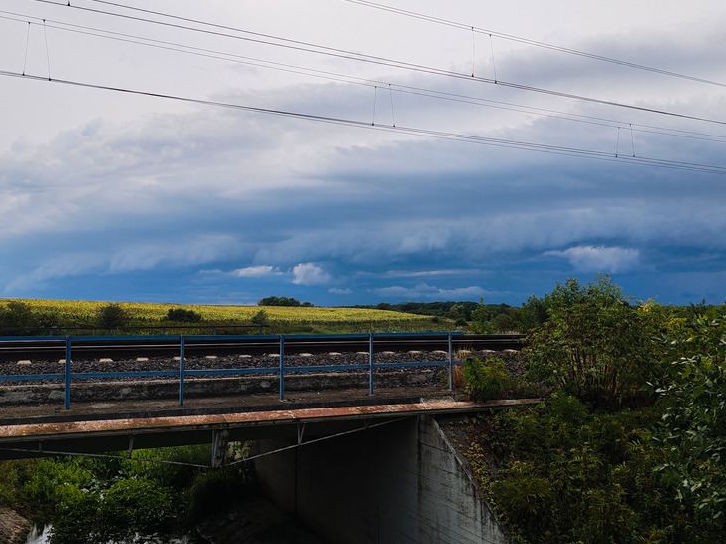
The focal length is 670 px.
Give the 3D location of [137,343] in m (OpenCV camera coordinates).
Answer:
(-5.60, 1.77, 16.79)

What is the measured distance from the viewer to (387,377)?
15.4 meters

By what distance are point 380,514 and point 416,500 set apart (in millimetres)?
1621

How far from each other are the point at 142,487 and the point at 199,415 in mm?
11873

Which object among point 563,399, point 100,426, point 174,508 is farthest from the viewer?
point 174,508

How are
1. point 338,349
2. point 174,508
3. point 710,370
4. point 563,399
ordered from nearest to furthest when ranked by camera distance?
point 710,370 → point 563,399 → point 338,349 → point 174,508

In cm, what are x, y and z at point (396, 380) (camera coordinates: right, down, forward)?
(77, 249, 1550)

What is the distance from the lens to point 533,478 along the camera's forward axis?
445 inches

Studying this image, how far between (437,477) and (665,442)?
579 centimetres

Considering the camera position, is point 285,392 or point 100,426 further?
point 285,392

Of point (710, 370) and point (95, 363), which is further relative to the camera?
point (95, 363)

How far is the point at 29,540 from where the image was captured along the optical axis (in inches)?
765

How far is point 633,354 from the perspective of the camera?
13.9 meters

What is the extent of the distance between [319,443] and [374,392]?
3823 mm

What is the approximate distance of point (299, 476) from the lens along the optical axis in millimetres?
18456

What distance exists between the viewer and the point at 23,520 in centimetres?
2008

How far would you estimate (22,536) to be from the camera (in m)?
19.2

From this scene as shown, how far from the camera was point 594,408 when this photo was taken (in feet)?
46.4

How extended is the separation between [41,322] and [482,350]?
93.3 feet

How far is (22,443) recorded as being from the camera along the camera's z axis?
455 inches

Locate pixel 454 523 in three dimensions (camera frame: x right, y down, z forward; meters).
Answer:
(1.64, 4.53, 12.14)

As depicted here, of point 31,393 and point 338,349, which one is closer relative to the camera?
point 31,393

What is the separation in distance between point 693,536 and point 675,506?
2.10 feet
